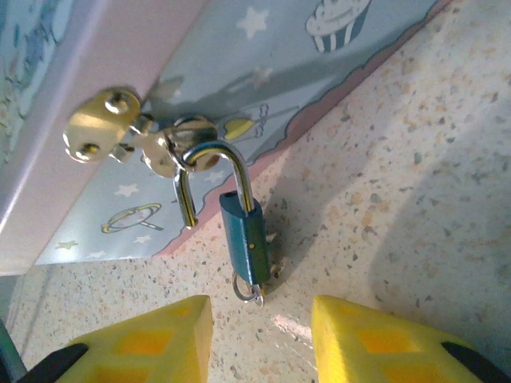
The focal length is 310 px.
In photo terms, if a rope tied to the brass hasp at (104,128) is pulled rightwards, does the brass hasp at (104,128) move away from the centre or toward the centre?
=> toward the centre
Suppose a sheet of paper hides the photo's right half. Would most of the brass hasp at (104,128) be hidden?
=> no
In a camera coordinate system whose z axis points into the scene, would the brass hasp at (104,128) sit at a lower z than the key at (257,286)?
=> yes
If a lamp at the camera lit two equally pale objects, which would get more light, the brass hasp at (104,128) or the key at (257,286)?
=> the brass hasp
